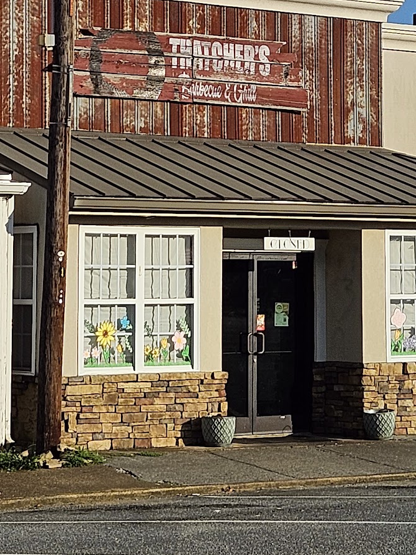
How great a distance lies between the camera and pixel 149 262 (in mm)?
18849

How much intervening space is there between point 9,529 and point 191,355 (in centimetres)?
636

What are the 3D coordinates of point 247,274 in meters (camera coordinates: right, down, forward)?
(0.51, -0.05, 20.41)

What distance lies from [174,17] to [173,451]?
6159 mm

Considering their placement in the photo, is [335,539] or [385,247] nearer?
[335,539]

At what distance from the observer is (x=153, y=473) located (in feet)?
54.2

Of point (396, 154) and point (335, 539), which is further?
point (396, 154)

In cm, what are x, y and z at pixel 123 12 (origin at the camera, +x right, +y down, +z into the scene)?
(-113, -351, 2074)

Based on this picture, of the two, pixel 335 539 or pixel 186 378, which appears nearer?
pixel 335 539

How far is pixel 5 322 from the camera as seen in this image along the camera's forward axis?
17.3 m

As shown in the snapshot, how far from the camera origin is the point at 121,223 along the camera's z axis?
1847 centimetres

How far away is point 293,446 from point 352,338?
2002 mm

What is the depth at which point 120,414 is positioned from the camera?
725 inches

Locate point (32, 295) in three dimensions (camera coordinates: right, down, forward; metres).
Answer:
(-2.04, 0.21, 18.43)

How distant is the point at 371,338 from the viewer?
20.4 meters

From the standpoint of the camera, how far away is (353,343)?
2041 cm

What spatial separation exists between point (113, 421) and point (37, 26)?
5.29 m

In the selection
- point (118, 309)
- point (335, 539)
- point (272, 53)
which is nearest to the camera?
point (335, 539)

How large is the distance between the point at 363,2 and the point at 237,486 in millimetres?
9356

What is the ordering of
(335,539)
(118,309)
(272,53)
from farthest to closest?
(272,53) > (118,309) > (335,539)

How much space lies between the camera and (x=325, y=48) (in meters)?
22.6

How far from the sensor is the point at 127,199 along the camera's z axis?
17.6m

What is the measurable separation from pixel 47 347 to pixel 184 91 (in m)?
5.66
